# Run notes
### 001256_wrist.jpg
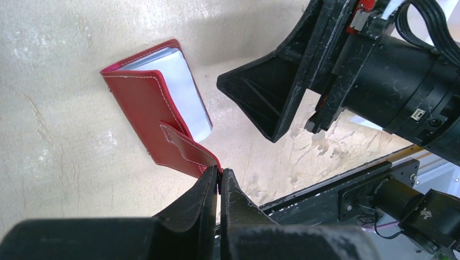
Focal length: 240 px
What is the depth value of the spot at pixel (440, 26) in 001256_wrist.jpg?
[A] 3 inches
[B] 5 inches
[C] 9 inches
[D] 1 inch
B
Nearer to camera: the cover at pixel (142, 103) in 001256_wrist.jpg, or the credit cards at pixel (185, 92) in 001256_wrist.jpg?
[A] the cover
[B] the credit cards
A
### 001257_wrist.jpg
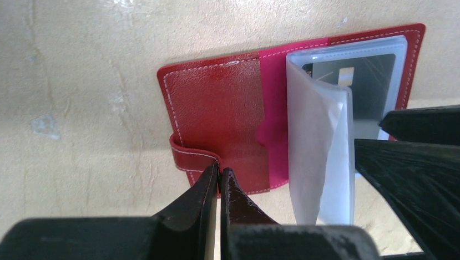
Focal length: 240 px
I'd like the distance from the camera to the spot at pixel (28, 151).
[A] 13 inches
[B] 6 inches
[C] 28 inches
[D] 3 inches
B
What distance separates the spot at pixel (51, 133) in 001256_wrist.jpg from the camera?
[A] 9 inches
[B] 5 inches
A
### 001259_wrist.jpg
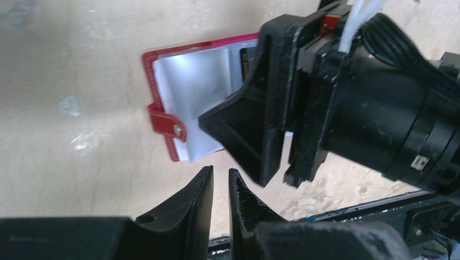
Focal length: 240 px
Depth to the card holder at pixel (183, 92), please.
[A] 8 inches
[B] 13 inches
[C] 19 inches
A
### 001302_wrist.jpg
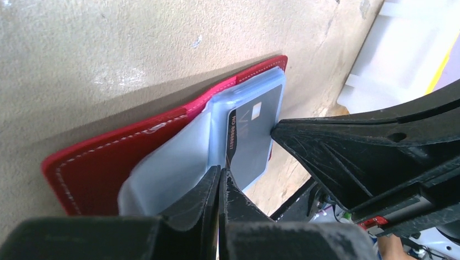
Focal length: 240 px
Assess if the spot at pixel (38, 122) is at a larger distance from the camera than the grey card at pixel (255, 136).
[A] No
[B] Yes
A
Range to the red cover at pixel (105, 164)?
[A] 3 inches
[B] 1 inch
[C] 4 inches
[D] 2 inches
C
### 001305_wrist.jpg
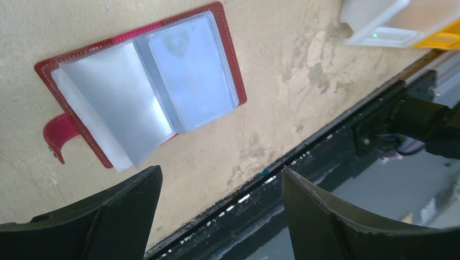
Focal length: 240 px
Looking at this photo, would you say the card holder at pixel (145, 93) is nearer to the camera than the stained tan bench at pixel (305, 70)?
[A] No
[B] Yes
B
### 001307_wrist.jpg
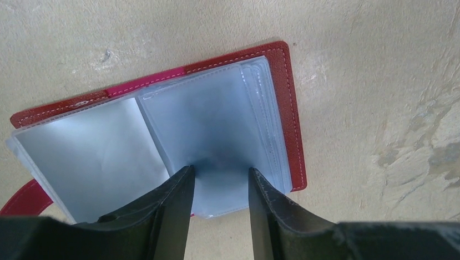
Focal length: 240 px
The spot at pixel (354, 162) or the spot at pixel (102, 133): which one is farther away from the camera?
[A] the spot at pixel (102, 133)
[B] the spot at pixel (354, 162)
B
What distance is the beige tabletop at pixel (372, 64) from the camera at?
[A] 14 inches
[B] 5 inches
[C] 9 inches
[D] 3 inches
B
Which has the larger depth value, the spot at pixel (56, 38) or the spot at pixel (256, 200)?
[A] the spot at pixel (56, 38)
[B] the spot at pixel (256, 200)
A
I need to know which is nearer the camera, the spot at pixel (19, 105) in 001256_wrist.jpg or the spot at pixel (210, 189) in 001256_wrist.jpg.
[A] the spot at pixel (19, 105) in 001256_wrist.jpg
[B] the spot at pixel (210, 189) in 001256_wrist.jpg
B
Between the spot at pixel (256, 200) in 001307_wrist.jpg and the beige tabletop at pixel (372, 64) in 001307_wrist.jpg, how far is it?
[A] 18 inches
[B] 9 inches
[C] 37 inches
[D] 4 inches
D
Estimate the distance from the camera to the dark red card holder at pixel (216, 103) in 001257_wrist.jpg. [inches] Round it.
6 inches
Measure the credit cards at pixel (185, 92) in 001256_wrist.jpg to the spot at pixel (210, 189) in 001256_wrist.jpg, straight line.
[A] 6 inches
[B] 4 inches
A
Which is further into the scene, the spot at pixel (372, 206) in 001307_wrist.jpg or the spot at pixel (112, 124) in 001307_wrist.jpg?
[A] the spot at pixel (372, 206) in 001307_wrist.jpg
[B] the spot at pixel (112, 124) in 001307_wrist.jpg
A
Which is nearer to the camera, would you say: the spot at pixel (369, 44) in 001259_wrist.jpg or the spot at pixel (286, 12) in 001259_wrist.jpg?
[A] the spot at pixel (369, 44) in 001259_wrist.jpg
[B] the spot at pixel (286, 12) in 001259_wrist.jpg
A
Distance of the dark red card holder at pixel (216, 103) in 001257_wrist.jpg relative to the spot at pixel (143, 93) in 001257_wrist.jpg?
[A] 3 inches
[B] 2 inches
B
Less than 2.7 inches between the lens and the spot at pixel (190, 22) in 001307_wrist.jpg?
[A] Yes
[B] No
B
